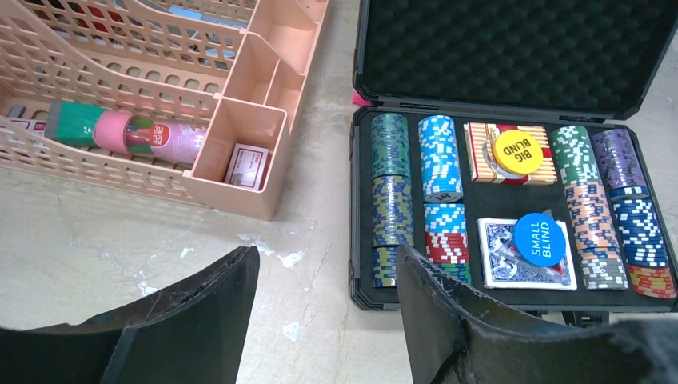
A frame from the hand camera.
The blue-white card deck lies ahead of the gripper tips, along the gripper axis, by 8 centimeters.
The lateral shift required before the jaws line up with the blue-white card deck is 16 centimeters right.
